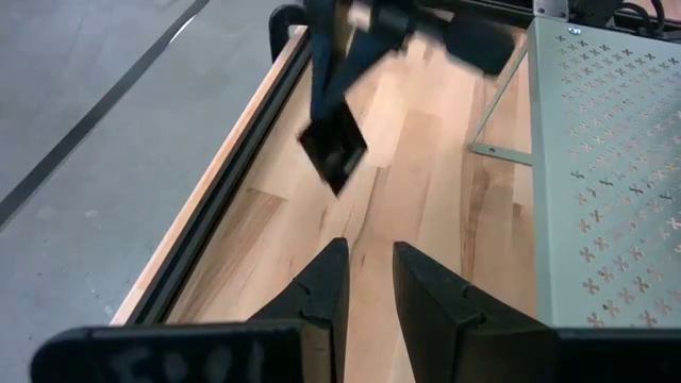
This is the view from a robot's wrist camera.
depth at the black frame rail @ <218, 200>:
13 inches.
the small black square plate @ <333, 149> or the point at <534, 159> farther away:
The small black square plate @ <333, 149>.
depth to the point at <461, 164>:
15 inches.
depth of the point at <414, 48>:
19 inches.
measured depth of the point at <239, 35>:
68 inches.
